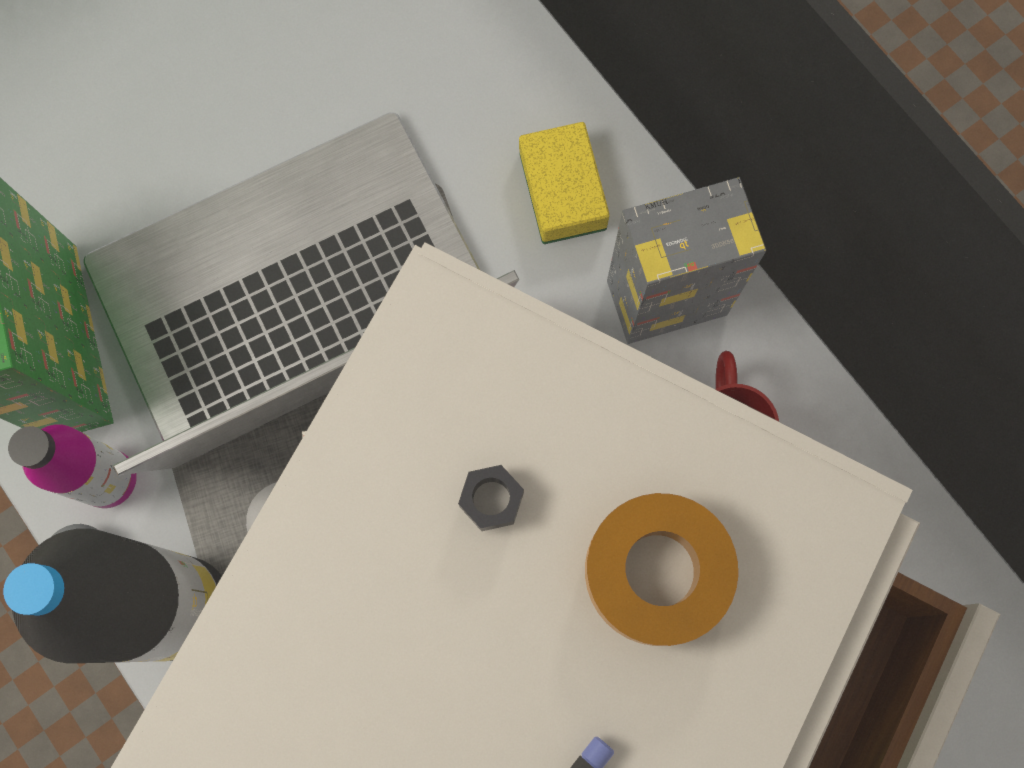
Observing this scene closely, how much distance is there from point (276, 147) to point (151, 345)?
22.0 cm

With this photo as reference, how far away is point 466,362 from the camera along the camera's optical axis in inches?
21.26

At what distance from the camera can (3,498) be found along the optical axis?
1.949 meters

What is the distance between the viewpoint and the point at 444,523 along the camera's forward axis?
0.523m

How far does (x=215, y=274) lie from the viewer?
3.439 ft

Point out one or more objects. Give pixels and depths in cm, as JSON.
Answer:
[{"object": "bottle", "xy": [71, 465], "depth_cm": 89.4}, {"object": "laptop", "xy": [267, 286], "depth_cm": 104.5}]

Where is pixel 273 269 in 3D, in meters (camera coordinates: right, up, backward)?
(-0.215, 0.103, -1.048)

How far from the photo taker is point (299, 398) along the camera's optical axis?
934 millimetres

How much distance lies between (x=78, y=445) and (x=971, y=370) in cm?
78.8

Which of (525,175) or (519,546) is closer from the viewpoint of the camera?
(519,546)

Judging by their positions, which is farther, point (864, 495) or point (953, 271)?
point (953, 271)

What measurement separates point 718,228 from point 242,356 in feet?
1.417

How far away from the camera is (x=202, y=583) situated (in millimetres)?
916

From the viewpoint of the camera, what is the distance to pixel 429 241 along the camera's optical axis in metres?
1.052

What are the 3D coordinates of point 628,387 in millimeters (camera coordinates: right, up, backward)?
(54, -2, -536)

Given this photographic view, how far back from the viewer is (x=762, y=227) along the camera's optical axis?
50.97 inches

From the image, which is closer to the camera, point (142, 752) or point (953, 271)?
point (142, 752)

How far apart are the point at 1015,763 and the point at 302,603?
0.709m
